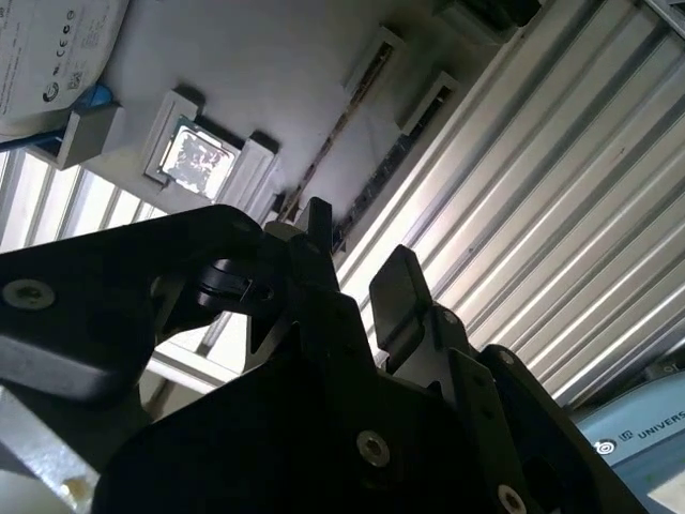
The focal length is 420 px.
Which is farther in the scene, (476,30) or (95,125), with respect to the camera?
(95,125)

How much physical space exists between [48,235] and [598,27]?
1.161 feet

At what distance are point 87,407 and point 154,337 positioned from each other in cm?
1.4

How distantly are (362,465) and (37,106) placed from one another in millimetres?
212

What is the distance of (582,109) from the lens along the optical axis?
0.782 ft

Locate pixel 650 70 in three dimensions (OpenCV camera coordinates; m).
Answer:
(0.168, -0.102, 0.229)

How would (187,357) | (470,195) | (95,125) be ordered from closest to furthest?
(95,125) → (470,195) → (187,357)

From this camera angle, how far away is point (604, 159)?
251mm

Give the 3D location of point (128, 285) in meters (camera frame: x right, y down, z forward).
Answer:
(-0.039, 0.005, 0.076)

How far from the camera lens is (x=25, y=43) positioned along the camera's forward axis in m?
0.161

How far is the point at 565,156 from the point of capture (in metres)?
0.251

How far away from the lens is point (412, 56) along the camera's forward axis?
0.720ft

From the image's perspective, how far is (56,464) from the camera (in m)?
0.058

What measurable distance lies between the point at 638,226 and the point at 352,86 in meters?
0.204

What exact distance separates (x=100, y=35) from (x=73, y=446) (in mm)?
210

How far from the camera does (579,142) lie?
247 mm

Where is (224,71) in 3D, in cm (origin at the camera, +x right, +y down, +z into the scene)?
(-6.3, -9.9, 22.5)

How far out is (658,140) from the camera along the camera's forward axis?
245 mm

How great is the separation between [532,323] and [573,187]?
10.3cm

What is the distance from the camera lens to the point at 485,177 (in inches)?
10.14

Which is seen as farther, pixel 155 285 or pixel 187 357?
pixel 187 357

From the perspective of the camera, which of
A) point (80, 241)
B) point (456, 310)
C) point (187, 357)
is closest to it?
point (80, 241)

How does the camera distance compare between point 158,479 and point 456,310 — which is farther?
point 456,310
